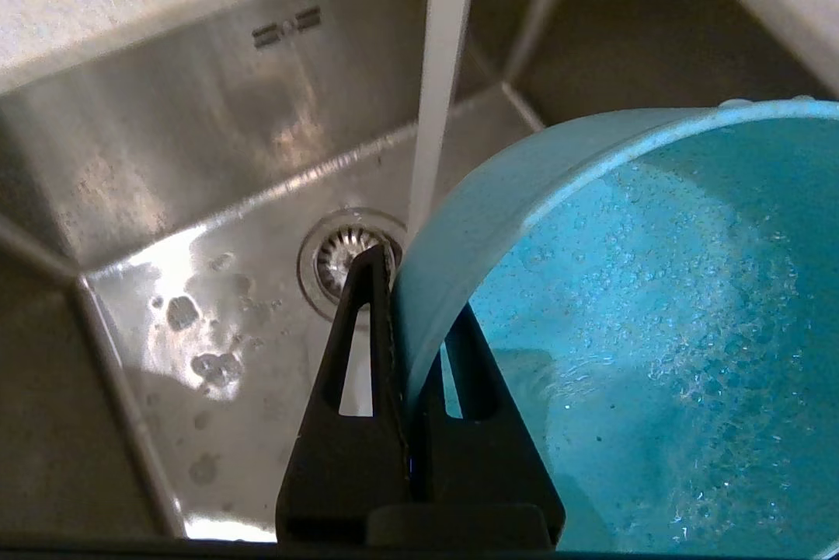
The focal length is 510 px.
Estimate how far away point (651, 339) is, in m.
0.15
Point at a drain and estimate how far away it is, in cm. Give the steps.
Pixel: (353, 230)
Edge pixels: (301, 288), (394, 218)
Apparent size = √((394 − 301)² + (288 − 218)²) = 116 px
Actual size ≈ 11.0 cm
Depth = focal length × actual size ÷ apparent size = 510 × 11.0 ÷ 116 = 48.4 cm
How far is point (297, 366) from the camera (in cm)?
43.3
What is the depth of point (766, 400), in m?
0.13
